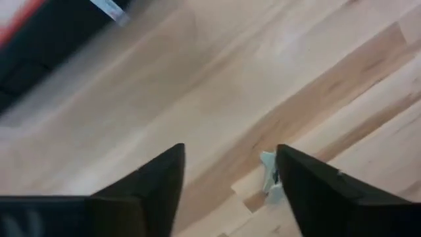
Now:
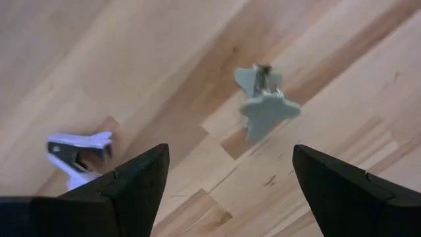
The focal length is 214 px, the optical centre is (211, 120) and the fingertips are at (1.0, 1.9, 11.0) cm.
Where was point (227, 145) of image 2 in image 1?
[248, 202]
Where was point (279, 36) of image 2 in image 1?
[294, 131]
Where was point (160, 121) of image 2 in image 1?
[203, 181]
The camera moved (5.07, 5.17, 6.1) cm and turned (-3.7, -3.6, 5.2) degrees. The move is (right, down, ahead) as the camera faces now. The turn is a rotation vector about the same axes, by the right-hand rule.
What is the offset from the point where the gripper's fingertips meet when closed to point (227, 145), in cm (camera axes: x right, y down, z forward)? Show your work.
Match in image 1: (248, 202)
Lens distortion: small
With the camera's turn undone = (248, 202) rotated by (3.7, 3.6, -5.2) degrees = (268, 183)
Parallax in x = 268 - 227 = 41 px
Pixels from centre = 268 - 211 = 57 px
Depth = (focal length * move right - pixels from centre * move ahead) / parallax = (214 * 5.07 - 57 * 6.1) / 41 = (1084.98 - 347.7) / 41 = 737.28 / 41 = 18.0 cm
Right of the camera = (x - centre x) * depth / focal length = (227 - 211) * 18.0 / 214 = 1.3 cm
Down from the camera = (y - centre y) * depth / focal length = (145 - 120) * 18.0 / 214 = 2.1 cm
From the fingertips = (right, down, depth) - fingertips = (1.3, 2.1, 18.0) - (1.0, 1.9, 11.0) = (0.3, 0.2, 7.0) cm
Between the fingers? no
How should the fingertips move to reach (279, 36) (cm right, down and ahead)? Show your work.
Match in image 1: (294, 131)
Lens distortion: small
With the camera's turn undone = (294, 131) rotated by (3.7, 3.6, -5.2) degrees = (310, 109)
Parallax in y = 109 - 36 = 73 px
Pixels from centre = 109 - 120 = -11 px
Depth = (focal length * move down - pixels from centre * move ahead) / parallax = (214 * 5.17 - (-11) * 6.1) / 73 = (1106.38 - (-67.1)) / 73 = 1173.48 / 73 = 16.1 cm
Right of the camera = (x - centre x) * depth / focal length = (279 - 211) * 16.1 / 214 = 5.1 cm
Down from the camera = (y - centre y) * depth / focal length = (36 - 120) * 16.1 / 214 = -6.3 cm
From the fingertips = (right, down, depth) - fingertips = (5.1, -6.3, 16.1) - (1.0, 1.9, 11.0) = (4.1, -8.2, 5.1) cm
Between the fingers? no
